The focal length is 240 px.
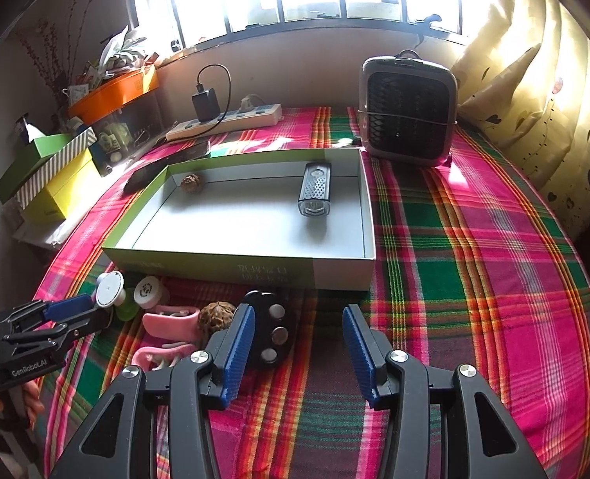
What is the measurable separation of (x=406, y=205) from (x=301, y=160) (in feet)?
0.392

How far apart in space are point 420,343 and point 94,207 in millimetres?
504

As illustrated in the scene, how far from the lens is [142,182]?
1.061 feet

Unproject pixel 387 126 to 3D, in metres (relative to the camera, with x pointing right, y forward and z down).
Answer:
(0.107, 0.243, -0.133)

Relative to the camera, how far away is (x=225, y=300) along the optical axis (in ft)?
0.557

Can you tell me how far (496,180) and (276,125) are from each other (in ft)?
1.265

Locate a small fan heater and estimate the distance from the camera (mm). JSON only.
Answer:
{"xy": [408, 109], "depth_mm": 218}

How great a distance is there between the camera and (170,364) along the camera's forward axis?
12.6 centimetres

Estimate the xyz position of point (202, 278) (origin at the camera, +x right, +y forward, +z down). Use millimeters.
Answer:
(-72, 178, 30)

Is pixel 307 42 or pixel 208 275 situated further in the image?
pixel 307 42

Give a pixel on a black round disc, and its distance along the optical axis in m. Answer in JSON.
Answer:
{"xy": [271, 331], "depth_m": 0.128}

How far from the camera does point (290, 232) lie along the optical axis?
0.684 feet

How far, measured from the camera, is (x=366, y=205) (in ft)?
0.606

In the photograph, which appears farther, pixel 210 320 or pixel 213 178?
pixel 213 178

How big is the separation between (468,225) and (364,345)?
0.188 meters

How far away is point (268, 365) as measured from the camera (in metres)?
0.126

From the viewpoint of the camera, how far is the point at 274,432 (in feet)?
0.339

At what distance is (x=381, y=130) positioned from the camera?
0.251m

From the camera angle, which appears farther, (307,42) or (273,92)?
(273,92)
